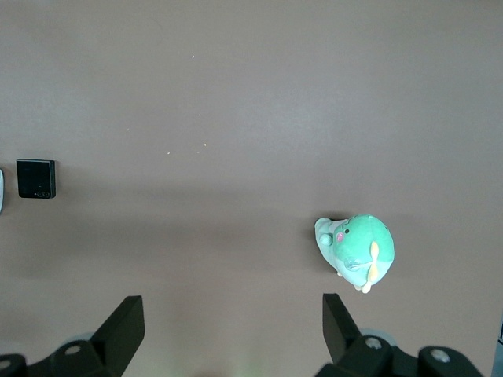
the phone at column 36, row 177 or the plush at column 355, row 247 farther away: The phone.
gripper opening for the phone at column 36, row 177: 8.0 centimetres.
